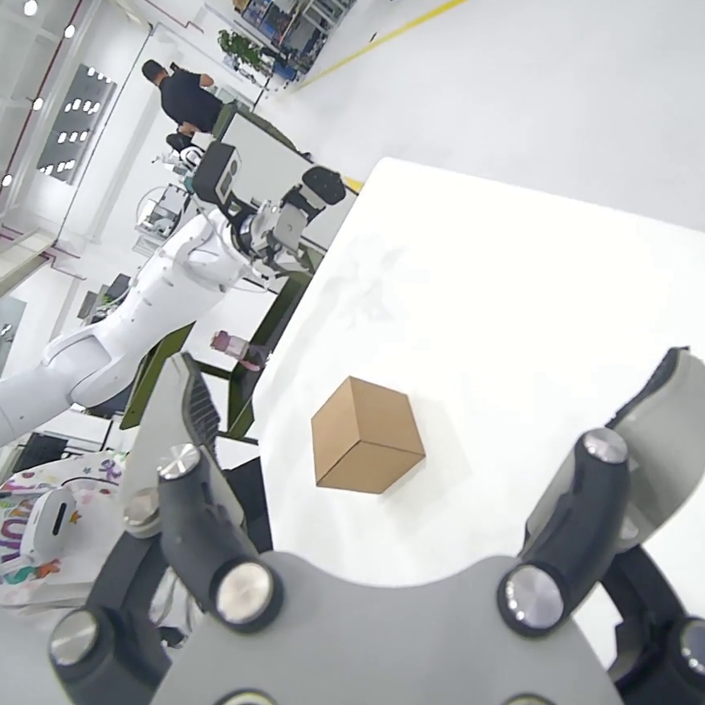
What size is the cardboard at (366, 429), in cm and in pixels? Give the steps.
Actual size ~ 12.1 cm
Edges: (363, 381), (372, 493)
Size in pixels = sqrt((372 - 363)**2 + (493 - 381)**2) = 112 px
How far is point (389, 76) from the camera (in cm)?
261.9
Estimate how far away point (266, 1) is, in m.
3.756
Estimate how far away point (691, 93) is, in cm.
95.0
